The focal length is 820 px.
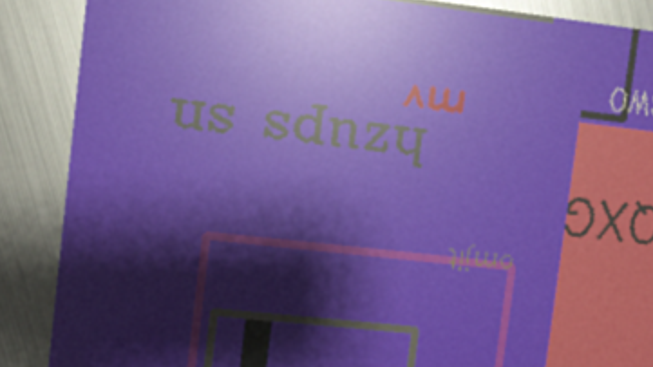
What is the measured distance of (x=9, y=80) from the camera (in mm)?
153

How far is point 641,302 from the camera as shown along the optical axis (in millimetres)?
143

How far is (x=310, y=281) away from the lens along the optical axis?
0.137 m

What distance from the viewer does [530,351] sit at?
5.58 inches

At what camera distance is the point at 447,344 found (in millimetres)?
140

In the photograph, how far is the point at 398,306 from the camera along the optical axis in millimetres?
139

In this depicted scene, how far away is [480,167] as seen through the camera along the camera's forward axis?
0.138 m

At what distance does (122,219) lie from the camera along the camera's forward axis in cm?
13.3
